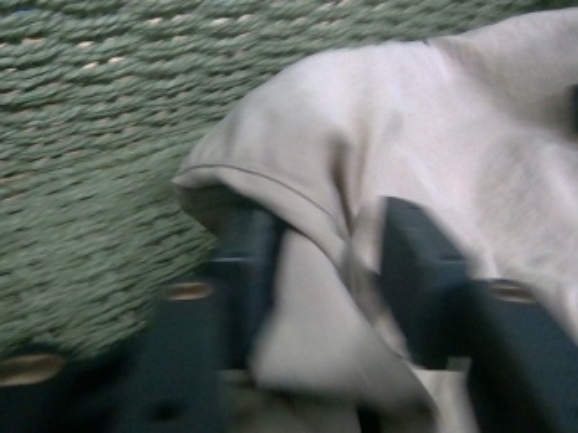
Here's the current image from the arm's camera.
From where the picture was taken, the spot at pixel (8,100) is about 5.3 inches away.
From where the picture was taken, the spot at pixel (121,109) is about 6.4 inches away.
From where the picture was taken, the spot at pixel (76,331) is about 5.5 inches away.
